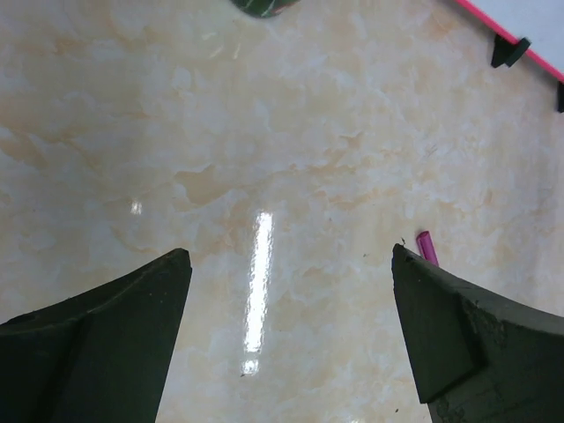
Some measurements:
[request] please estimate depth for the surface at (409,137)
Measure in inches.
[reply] Maybe 14.0 in.
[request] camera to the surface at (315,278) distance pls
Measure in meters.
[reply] I'd estimate 0.311 m.
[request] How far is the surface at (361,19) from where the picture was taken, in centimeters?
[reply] I'd say 32.4 cm.
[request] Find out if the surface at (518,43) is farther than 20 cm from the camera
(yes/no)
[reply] Yes.
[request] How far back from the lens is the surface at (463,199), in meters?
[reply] The surface at (463,199) sits about 0.398 m away.
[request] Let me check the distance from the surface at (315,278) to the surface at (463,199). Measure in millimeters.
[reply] Straight line: 213 mm.
